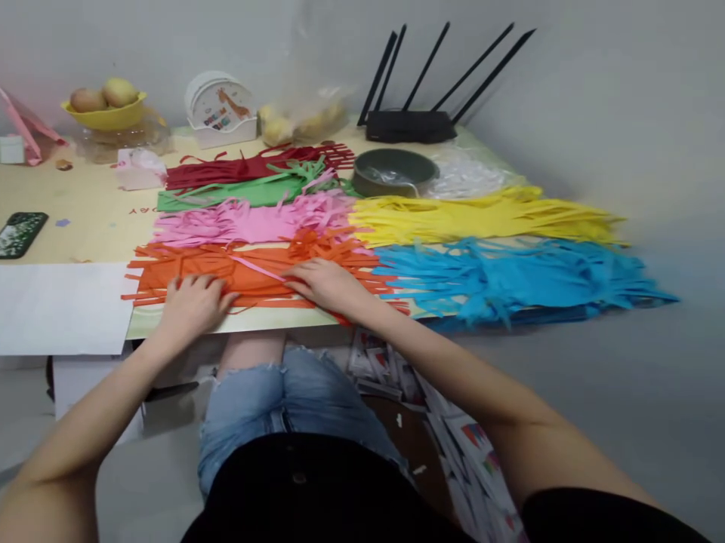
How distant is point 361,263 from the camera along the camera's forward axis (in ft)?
1.563

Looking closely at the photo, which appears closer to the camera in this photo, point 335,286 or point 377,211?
point 335,286

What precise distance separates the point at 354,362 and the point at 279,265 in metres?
0.928

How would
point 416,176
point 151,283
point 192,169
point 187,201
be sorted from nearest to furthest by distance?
point 151,283 → point 187,201 → point 192,169 → point 416,176

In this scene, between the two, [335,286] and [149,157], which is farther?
[149,157]

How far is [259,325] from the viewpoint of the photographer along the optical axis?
0.351 metres

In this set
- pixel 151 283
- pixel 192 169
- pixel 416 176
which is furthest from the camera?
pixel 416 176

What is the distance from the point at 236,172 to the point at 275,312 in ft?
1.432

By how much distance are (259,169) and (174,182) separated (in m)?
0.213

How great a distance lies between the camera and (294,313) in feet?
1.247

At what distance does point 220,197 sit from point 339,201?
25.2 cm

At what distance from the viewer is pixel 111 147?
44.2 cm

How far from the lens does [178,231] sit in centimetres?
37.3

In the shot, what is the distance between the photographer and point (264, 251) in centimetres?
40.9

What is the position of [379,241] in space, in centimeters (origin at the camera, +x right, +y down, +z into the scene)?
(2.9, -7.3, 50.9)

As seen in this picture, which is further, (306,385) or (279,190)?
(279,190)

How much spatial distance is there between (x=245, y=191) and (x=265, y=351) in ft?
1.521

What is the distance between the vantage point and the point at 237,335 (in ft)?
1.534

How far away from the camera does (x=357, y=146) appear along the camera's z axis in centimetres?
69.0

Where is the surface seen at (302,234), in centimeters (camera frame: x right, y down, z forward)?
(-9.7, -8.8, 43.6)

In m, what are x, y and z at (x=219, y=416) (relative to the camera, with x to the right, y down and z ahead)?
(-0.236, 0.355, 0.371)

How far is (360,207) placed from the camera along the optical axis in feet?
1.786

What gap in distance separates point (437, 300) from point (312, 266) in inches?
8.98
